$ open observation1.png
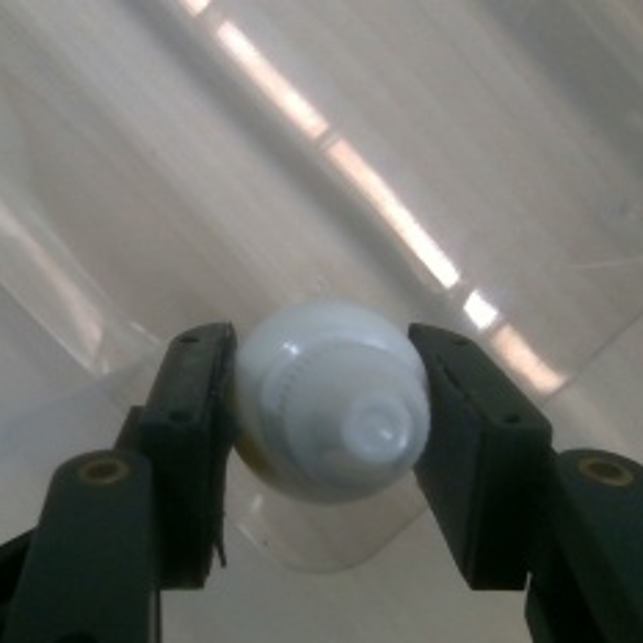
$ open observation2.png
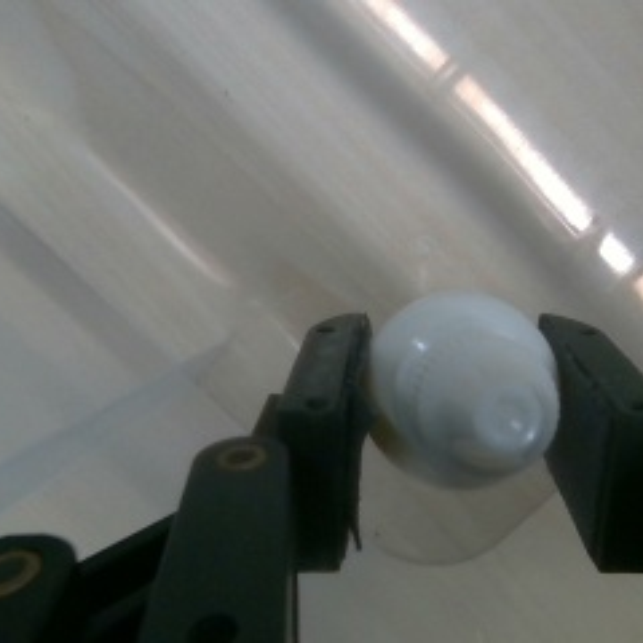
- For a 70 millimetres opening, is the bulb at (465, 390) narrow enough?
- yes
